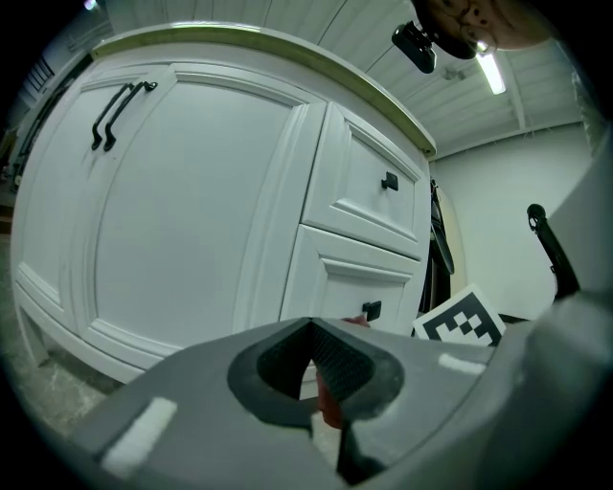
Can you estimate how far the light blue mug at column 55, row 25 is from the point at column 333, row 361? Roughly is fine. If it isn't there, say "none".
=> none
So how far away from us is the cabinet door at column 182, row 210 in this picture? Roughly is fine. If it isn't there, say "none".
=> 12 cm
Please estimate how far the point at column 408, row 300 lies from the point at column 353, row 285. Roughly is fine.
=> 17 cm
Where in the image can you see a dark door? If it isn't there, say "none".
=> none
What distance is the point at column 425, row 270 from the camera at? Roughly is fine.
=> 29 cm
